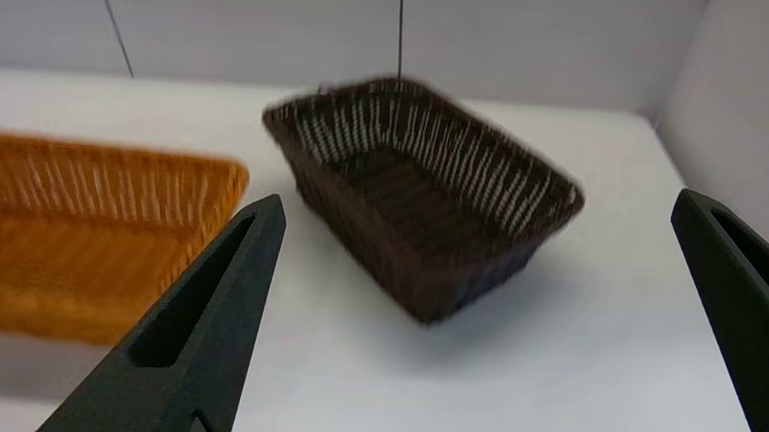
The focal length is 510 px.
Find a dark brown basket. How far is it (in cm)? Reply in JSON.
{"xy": [423, 194], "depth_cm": 55.9}
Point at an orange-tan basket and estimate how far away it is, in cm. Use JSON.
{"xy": [70, 234], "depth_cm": 48.2}
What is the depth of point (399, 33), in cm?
68.2
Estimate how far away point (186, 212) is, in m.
0.477
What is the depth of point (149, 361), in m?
0.081
